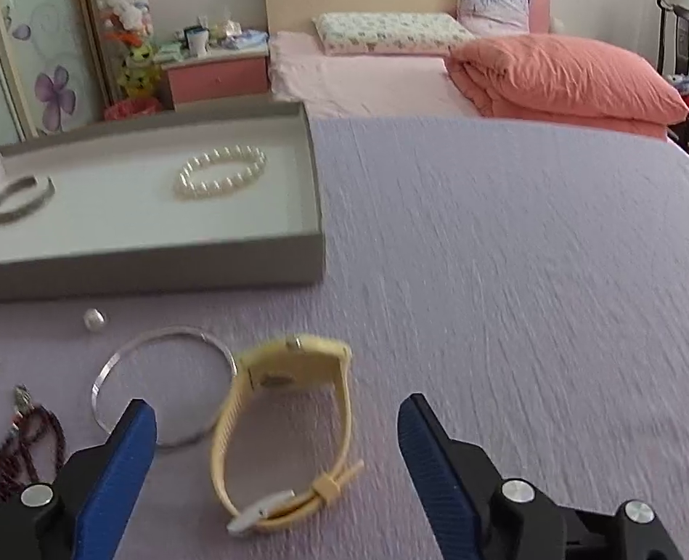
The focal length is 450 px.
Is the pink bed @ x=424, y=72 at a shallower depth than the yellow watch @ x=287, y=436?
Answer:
No.
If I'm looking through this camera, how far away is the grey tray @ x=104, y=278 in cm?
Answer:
Around 21.1 cm.
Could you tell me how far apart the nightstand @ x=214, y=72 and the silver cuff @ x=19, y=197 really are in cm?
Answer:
Around 165.0 cm.
